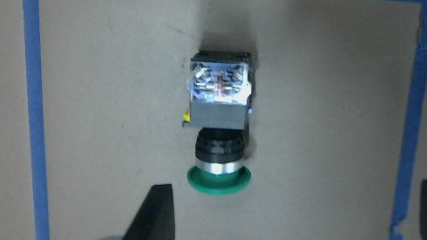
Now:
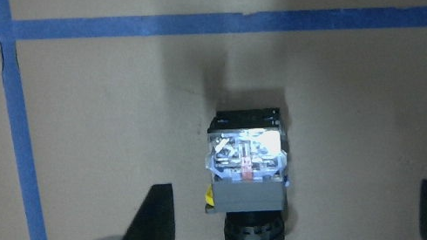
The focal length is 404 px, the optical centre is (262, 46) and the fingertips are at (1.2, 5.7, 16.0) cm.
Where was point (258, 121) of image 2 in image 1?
[232, 58]
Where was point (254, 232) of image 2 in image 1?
[219, 145]
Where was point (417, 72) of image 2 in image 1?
[363, 34]
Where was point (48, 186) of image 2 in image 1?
[51, 99]
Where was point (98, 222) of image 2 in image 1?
[91, 135]
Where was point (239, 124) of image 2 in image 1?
[216, 58]
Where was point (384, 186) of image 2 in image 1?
[328, 125]
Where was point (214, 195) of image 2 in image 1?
[191, 112]
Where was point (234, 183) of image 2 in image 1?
[208, 104]
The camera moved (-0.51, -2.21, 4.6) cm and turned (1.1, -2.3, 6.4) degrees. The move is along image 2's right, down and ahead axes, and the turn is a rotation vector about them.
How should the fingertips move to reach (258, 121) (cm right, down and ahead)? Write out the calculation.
Same point in image 1: (232, 58)
Lens distortion: small
With the camera's turn undone = (232, 58) rotated by (-1.1, 2.3, -6.4) degrees = (250, 68)
Disparity in y = 68 - 121 = -53 px
Pixels from centre = 68 - 46 = 22 px
Depth = (focal length * move down - pixels from centre * move ahead) / disparity = (404 * (-2.21) - 22 * 4.6) / (-53) = (-892.84 - 101.2) / (-53) = -994.04 / (-53) = 18.8 cm
Right of the camera = (x - centre x) * depth / focal length = (258 - 262) * 18.8 / 404 = -0.2 cm
Down from the camera = (y - centre y) * depth / focal length = (121 - 46) * 18.8 / 404 = 3.5 cm
From the fingertips = (right, down, depth) - fingertips = (-0.2, 3.5, 18.8) - (1.2, 5.7, 16.0) = (-1.4, -2.2, 2.8) cm
Is that point where the fingertips would close? no
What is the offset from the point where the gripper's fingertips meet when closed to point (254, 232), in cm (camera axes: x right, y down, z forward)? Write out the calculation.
Same point in image 1: (219, 145)
Lens distortion: small
With the camera's turn undone = (219, 145) rotated by (-1.1, 2.3, -6.4) degrees = (247, 156)
Disparity in y = 156 - 232 = -76 px
Pixels from centre = 156 - 46 = 110 px
Depth = (focal length * move down - pixels from centre * move ahead) / disparity = (404 * (-2.21) - 110 * 4.6) / (-76) = (-892.84 - 506) / (-76) = -1398.84 / (-76) = 18.4 cm
Right of the camera = (x - centre x) * depth / focal length = (254 - 262) * 18.4 / 404 = -0.4 cm
Down from the camera = (y - centre y) * depth / focal length = (232 - 46) * 18.4 / 404 = 8.5 cm
From the fingertips = (right, down, depth) - fingertips = (-0.4, 8.5, 18.4) - (1.2, 5.7, 16.0) = (-1.6, 2.8, 2.4) cm
Is that point where the fingertips would close? no
